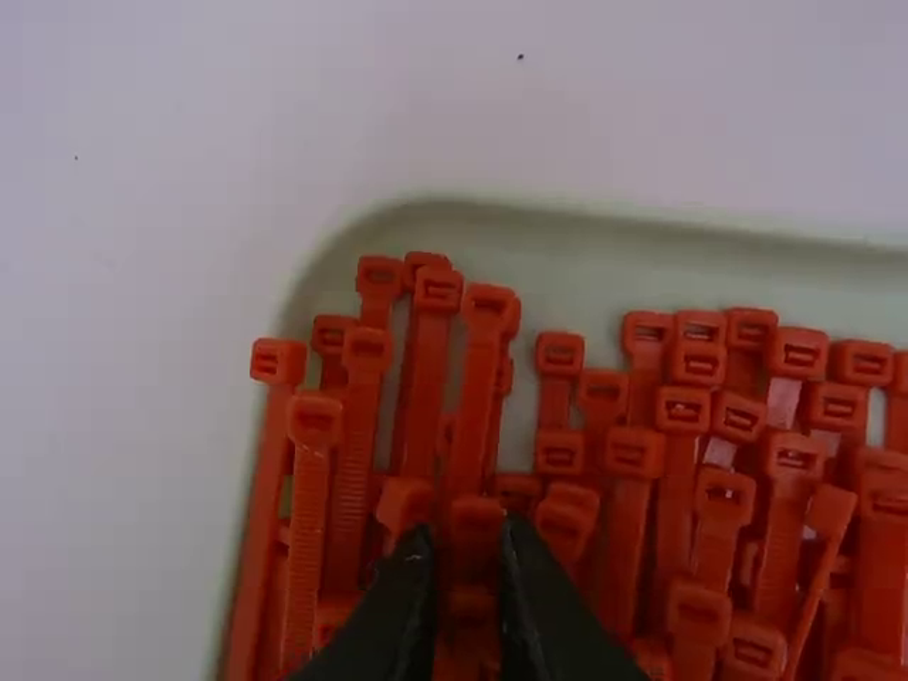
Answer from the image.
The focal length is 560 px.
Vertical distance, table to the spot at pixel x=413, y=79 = 0.0 centimeters
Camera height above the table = 11.5 centimeters
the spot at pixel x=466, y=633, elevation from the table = 1.6 centimeters
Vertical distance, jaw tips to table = 1.7 centimeters
